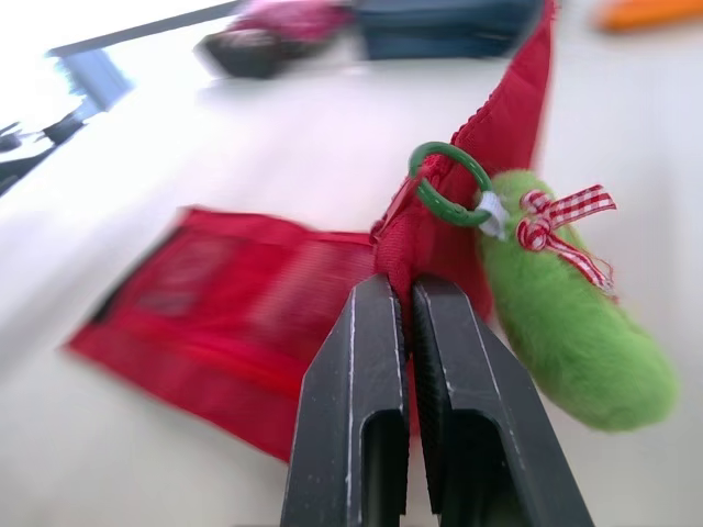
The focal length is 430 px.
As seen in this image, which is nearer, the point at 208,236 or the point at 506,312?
the point at 506,312

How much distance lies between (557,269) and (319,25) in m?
0.611

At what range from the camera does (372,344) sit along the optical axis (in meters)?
0.068

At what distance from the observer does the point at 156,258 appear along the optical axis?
0.414 m

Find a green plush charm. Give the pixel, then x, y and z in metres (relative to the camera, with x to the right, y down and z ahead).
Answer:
[567,331], at (0.050, 0.017, 0.100)

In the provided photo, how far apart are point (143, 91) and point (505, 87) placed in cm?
86.4

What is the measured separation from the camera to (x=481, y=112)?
0.390 feet

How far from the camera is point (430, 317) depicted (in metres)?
0.073

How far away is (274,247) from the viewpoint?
36.8 centimetres

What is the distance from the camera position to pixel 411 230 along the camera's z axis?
0.324 feet

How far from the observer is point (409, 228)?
0.323 ft

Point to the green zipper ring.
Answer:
(449, 184)

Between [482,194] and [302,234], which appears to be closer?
[482,194]

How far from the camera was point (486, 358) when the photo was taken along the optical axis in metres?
0.066

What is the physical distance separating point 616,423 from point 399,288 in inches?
2.56

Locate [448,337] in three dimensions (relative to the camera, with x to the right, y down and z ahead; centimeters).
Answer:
(1.5, 1.2, 6.9)

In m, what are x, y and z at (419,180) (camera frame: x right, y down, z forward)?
(0.016, -0.019, 0.103)

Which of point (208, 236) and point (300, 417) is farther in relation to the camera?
point (208, 236)
